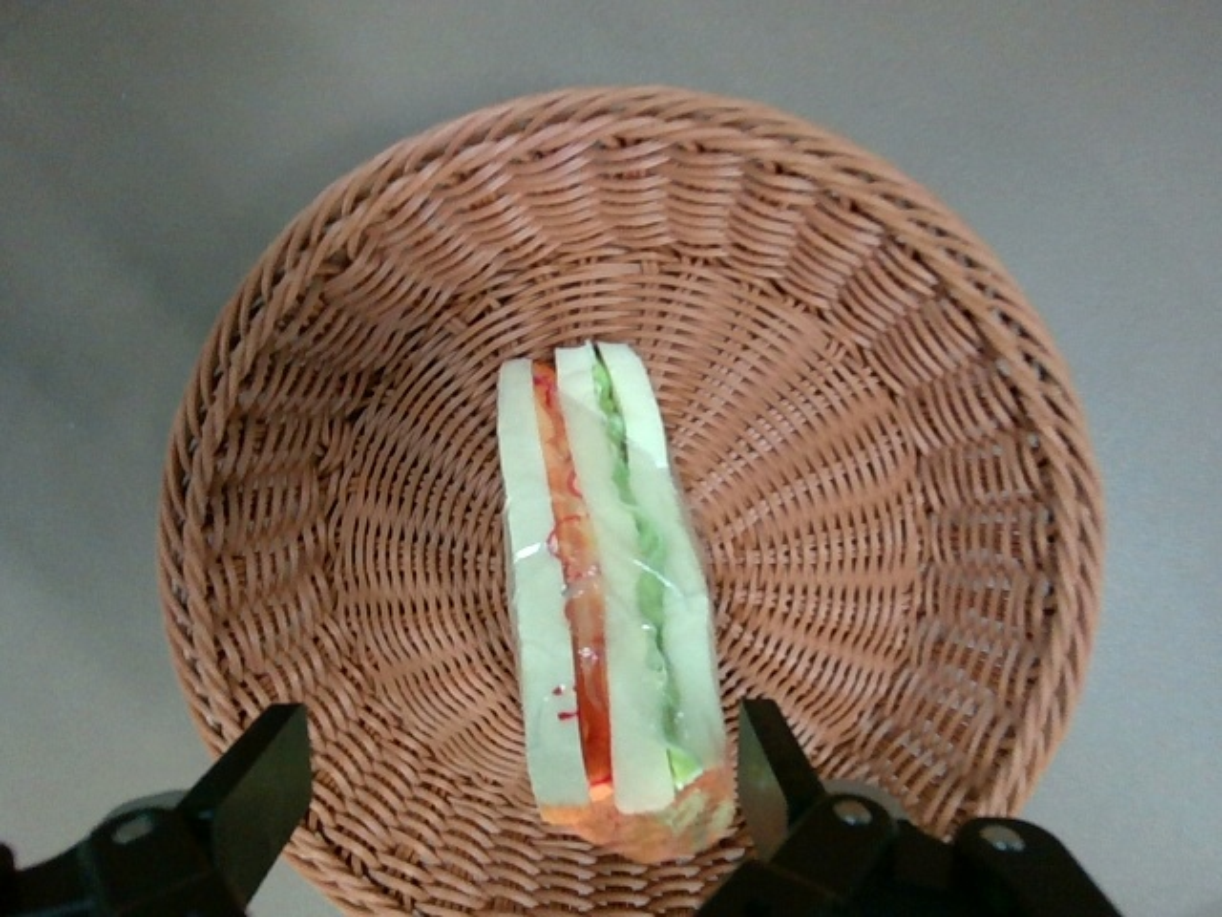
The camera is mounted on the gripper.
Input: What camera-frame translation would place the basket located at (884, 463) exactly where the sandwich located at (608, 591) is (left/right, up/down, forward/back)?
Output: left: 9.6cm; down: 3.1cm; back: 8.0cm
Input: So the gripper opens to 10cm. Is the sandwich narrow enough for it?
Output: yes
